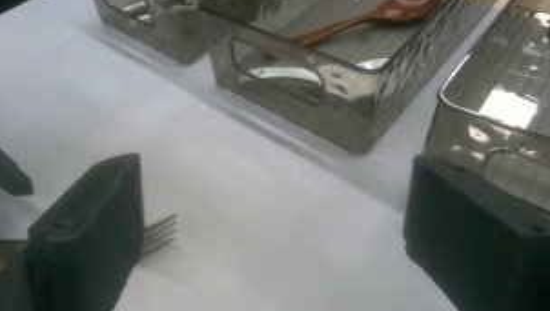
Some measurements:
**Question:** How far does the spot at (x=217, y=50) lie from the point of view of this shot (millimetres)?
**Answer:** 312 millimetres

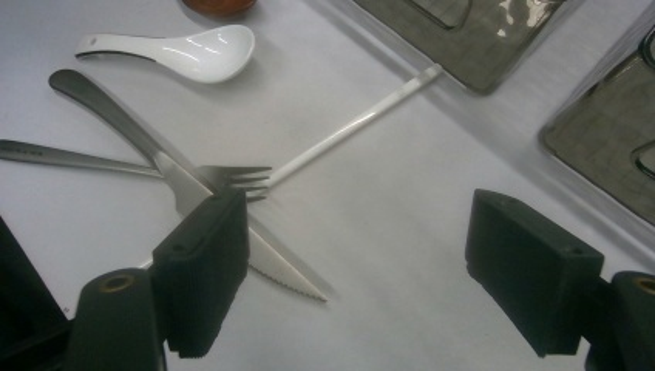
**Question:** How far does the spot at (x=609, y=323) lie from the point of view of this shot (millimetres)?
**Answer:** 60 millimetres

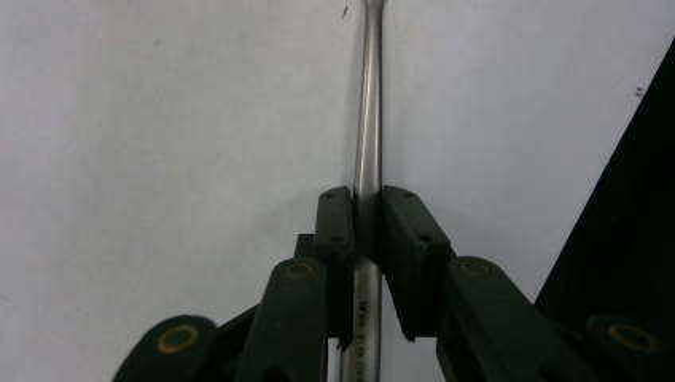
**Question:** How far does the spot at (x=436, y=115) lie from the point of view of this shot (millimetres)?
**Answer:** 108 millimetres

